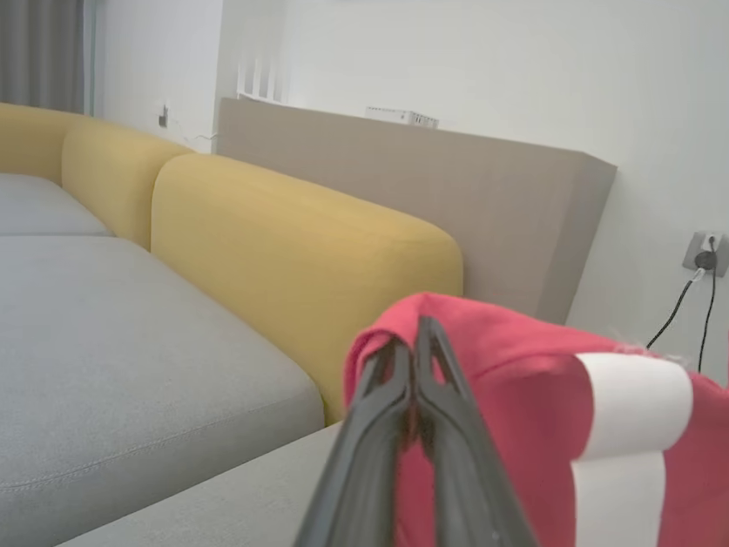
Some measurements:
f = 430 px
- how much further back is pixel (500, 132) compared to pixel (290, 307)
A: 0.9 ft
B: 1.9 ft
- A
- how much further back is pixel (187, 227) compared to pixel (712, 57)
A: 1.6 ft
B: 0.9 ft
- A
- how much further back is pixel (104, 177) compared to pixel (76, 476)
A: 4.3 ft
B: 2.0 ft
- A
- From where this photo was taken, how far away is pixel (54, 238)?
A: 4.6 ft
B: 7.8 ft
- A
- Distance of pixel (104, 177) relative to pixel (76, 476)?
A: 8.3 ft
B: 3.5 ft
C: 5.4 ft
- C
